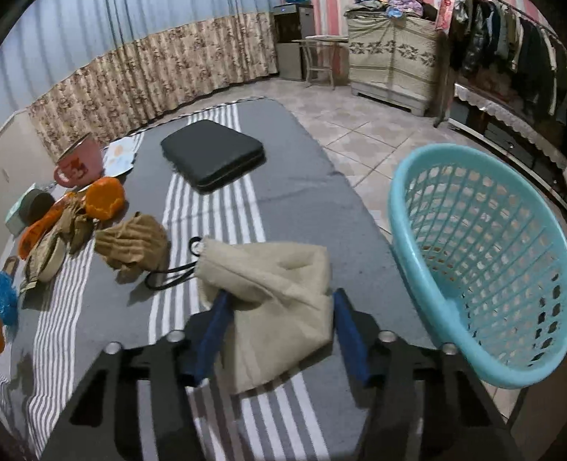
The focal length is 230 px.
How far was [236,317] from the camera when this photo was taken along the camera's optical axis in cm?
10.5

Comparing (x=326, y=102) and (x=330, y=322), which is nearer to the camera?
(x=330, y=322)

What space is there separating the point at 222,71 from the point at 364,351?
110.66 inches

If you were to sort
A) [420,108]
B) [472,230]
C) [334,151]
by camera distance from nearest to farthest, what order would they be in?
[472,230] < [334,151] < [420,108]

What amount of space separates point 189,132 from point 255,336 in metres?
0.268

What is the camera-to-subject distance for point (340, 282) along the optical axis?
5.07 inches

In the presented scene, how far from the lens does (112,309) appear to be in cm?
12.4

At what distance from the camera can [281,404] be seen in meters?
0.087

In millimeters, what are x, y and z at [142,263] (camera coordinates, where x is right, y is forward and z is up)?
(-91, 124, -21)

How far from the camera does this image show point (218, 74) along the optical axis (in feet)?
6.749

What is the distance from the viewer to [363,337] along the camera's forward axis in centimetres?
7.3

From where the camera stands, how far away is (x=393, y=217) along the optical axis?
133 mm

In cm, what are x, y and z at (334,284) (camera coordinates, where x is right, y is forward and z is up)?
(3.0, 12.8, -3.2)

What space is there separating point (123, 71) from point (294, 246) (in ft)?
7.865

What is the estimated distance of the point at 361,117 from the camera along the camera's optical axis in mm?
1400

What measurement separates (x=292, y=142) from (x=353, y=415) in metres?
0.252

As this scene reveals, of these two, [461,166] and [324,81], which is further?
[324,81]

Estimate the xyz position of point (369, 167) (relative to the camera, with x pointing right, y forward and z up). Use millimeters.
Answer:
(412, 998, 299)

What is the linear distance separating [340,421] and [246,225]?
140 millimetres

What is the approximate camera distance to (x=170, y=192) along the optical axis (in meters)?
0.206

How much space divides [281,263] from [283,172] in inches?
4.49

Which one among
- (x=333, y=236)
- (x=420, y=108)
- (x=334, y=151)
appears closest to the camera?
(x=333, y=236)

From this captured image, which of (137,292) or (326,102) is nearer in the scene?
(137,292)
